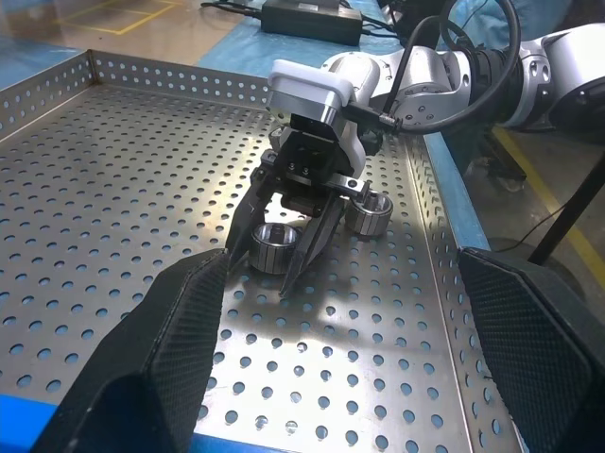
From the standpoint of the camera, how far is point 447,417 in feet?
0.614

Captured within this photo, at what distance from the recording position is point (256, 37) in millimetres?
717

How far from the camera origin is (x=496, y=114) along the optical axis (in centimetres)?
31.3

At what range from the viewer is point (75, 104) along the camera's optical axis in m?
0.418

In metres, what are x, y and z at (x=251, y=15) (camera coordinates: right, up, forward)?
(-0.111, 0.479, 0.809)

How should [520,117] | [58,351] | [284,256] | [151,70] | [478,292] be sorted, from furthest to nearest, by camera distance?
[151,70] > [520,117] > [284,256] > [58,351] > [478,292]

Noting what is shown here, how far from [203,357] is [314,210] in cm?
17.7

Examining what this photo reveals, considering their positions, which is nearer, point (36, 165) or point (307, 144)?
point (307, 144)

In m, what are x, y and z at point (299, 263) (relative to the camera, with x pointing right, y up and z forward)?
(-0.002, -0.020, 0.235)

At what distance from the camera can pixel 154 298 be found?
0.074 metres

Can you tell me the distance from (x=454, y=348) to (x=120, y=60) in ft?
1.581

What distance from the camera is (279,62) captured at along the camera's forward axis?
21.0 cm

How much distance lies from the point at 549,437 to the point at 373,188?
293 mm

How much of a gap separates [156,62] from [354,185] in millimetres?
345

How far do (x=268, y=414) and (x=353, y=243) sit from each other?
14.1cm

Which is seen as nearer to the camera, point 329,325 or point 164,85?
point 329,325

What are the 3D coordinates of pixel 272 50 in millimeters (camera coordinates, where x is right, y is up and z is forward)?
(-53, 325, 657)

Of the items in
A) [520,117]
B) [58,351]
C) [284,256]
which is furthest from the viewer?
[520,117]

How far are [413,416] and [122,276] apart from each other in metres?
0.191

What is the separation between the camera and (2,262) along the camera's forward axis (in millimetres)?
235

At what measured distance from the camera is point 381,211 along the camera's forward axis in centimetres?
28.4

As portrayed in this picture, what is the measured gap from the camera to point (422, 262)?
275 millimetres

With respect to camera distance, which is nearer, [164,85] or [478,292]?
[478,292]
